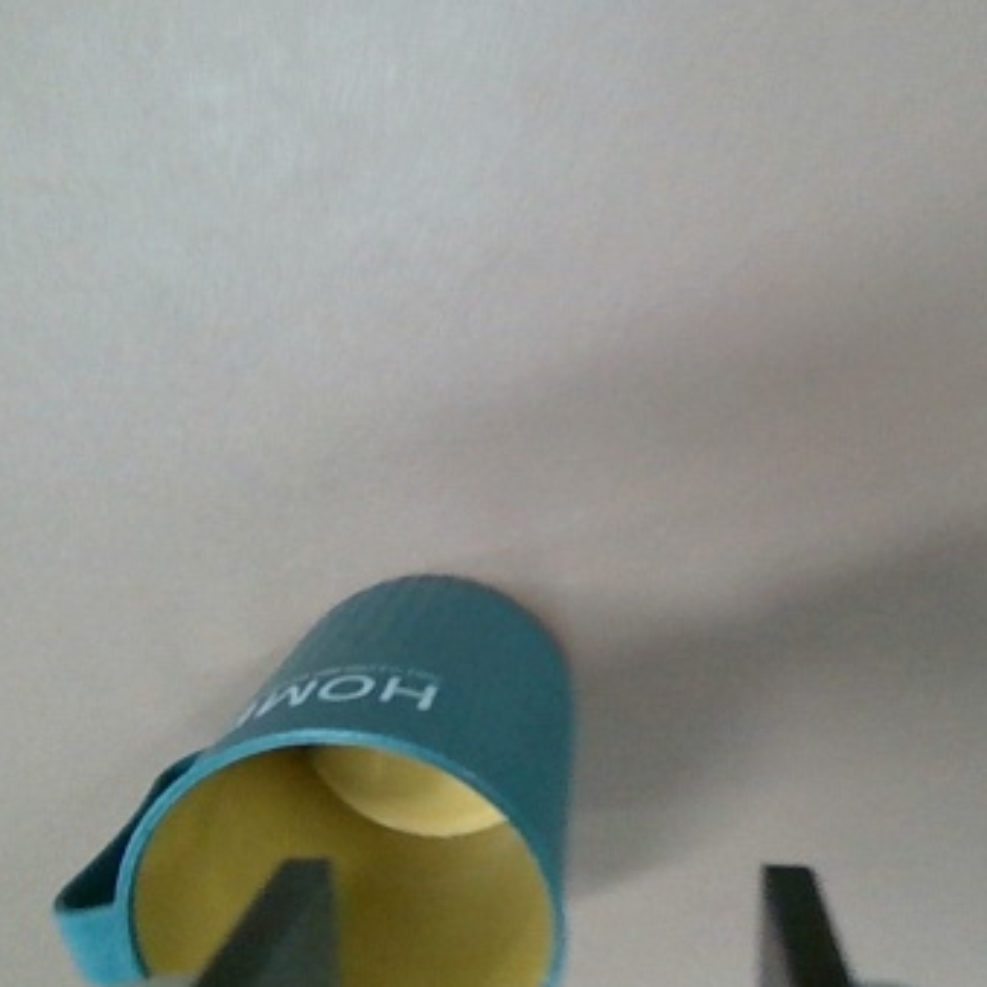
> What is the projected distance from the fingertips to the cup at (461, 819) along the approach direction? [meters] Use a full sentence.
Depth-wise, along the approach, the cup at (461, 819) lies in front of the fingers by 0.118 m.
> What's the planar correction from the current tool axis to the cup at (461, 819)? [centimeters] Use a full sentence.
The in-plane displacement from the gripper axis to the cup at (461, 819) amounts to 3.0 cm left and 3.3 cm down.
